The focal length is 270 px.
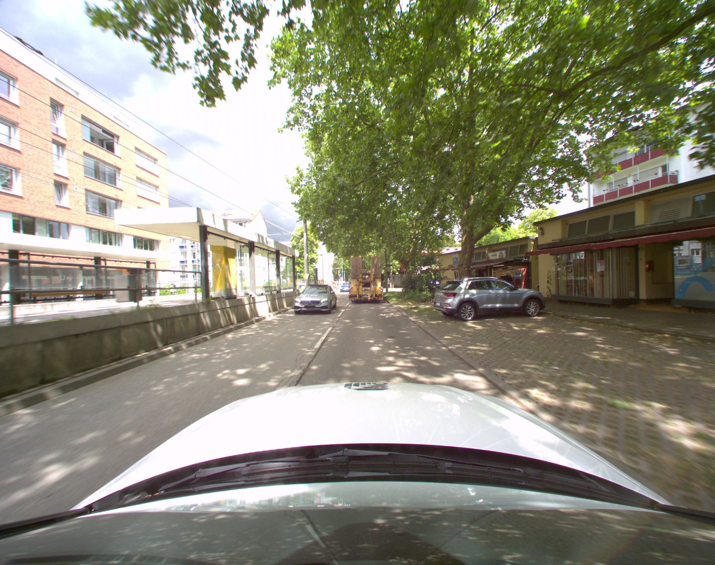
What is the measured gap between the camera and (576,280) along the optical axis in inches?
473

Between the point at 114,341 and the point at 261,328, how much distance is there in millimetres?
4480

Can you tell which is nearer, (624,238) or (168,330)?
(168,330)

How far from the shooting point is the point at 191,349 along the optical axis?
20.8 feet

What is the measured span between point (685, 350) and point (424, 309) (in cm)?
967

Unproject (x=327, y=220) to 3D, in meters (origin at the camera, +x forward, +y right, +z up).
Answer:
(10.16, -1.34, 2.29)

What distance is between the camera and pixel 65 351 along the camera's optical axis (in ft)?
13.7

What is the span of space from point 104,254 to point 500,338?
59.6 feet

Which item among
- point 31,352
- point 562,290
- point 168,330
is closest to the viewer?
point 31,352

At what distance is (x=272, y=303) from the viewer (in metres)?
13.7

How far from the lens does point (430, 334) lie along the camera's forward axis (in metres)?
7.89

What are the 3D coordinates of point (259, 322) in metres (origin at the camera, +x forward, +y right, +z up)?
(10.90, -4.21, -1.65)

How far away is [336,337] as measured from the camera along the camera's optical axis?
303 inches

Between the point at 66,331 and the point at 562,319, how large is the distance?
41.4 feet

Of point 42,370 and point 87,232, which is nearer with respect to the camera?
point 42,370

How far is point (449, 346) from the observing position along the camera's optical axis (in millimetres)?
6272

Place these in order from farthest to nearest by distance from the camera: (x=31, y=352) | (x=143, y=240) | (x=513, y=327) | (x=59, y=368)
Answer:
(x=143, y=240) > (x=513, y=327) > (x=59, y=368) > (x=31, y=352)

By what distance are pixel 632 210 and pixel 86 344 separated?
55.0 ft

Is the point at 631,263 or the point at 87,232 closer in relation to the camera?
the point at 631,263

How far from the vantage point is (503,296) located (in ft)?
32.5

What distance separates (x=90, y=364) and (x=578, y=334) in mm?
10325

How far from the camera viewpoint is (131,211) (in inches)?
299

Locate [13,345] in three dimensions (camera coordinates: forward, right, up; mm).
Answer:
(3511, -4587, -838)
